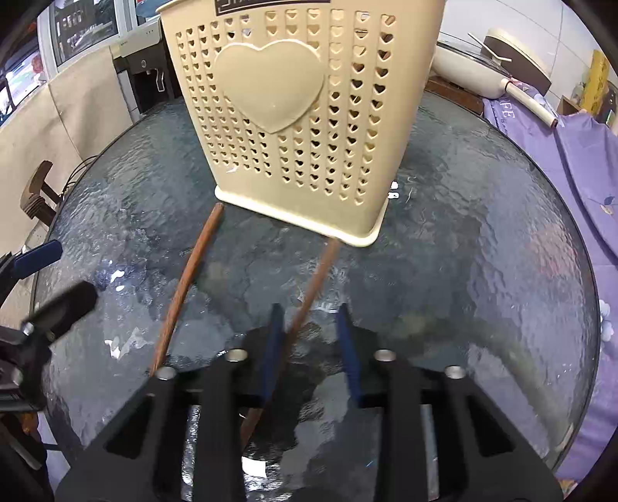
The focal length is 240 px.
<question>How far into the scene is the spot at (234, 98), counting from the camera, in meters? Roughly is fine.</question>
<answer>about 0.10 meters</answer>
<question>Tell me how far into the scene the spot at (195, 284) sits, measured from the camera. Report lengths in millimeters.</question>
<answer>about 142 millimeters</answer>
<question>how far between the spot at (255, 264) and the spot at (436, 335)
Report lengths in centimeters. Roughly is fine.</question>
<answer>about 12 centimeters</answer>
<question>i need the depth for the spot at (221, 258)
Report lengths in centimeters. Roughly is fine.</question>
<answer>about 15 centimeters</answer>
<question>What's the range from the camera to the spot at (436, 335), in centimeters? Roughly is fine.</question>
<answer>about 12 centimeters</answer>
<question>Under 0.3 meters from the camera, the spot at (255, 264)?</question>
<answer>yes</answer>
